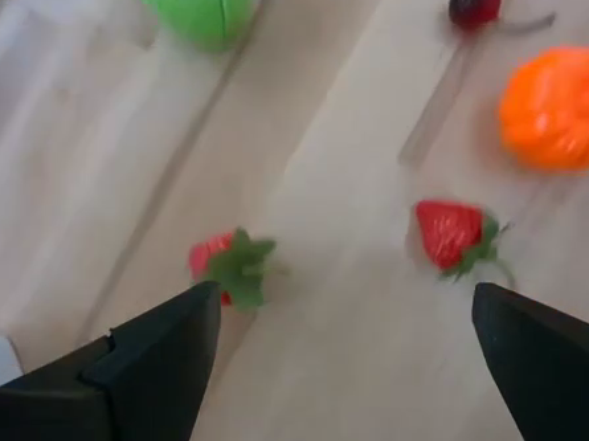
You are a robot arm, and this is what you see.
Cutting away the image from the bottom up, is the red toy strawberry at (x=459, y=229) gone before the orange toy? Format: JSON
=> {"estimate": "yes"}
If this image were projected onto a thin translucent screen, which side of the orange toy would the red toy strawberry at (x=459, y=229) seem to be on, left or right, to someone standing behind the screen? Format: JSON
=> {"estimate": "right"}
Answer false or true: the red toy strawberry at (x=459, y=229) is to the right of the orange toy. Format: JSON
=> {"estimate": "false"}
